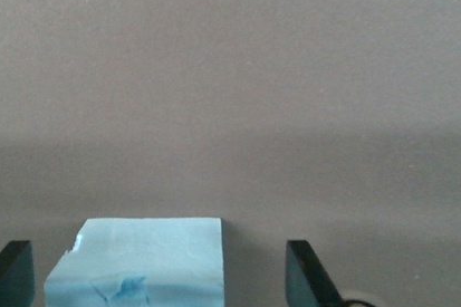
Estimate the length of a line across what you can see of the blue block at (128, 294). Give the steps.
Physical span ≈ 5.7 cm
Edges: (46, 295), (223, 293)
Span in the image = √((223 - 46)² + (295 - 293)²) = 177 px
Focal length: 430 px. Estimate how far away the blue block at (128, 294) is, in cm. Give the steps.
Depth = focal length × physical span / span in the image = 430 × 5.7 / 177 = 13.8 cm
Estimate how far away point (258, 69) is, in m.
0.19
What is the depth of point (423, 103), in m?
0.19
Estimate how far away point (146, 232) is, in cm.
18.3
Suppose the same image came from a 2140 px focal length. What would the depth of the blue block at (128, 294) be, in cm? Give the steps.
Depth = focal length × physical span / span in the image = 2140 × 5.7 / 177 = 68.9 cm
